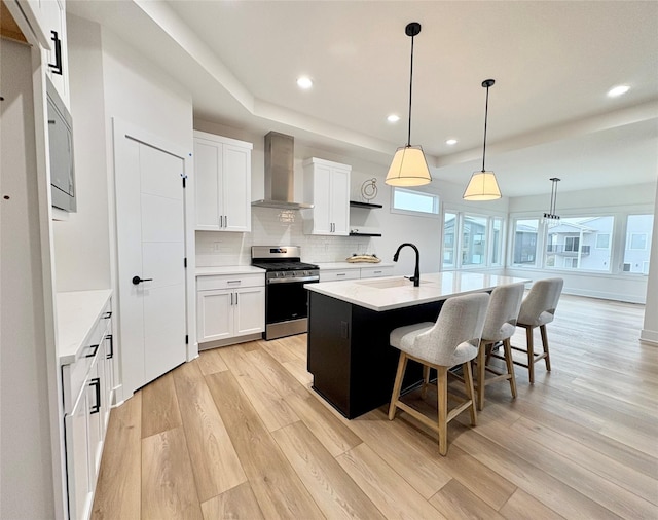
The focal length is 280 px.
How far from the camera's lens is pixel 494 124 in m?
3.86

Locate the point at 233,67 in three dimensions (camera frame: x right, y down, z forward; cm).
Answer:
(-93, -189, 275)

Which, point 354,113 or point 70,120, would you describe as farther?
point 354,113

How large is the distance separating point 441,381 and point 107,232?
255cm

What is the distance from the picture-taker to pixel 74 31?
194 cm

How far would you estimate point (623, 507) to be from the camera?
4.61ft

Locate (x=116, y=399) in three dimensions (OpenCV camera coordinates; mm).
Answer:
(-1622, 1065, 2141)

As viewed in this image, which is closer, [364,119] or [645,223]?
[364,119]

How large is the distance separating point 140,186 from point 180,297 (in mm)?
1073

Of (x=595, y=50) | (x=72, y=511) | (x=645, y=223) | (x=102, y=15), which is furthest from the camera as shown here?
(x=645, y=223)

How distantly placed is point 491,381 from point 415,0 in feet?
9.49

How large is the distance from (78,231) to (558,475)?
343 centimetres

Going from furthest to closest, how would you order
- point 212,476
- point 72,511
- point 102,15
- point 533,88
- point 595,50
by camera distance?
point 533,88 → point 595,50 → point 102,15 → point 212,476 → point 72,511

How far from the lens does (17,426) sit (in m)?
0.87

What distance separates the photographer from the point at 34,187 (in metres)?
0.86

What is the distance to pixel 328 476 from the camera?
1.55 meters

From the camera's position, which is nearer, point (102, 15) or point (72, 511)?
point (72, 511)

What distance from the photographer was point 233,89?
9.54 ft

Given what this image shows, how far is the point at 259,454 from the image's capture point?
5.57ft

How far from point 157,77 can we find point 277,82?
1.13m

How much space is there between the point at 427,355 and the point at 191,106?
3139 millimetres

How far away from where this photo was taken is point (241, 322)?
335 centimetres

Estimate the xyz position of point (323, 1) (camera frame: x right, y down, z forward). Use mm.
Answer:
(-40, -1819, 1971)
